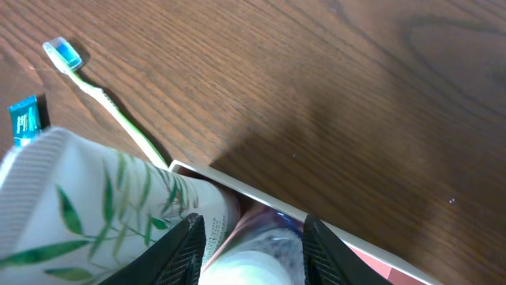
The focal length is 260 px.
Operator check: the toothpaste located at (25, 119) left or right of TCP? Easy: left.
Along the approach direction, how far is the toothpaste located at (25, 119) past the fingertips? Still 172 millimeters.
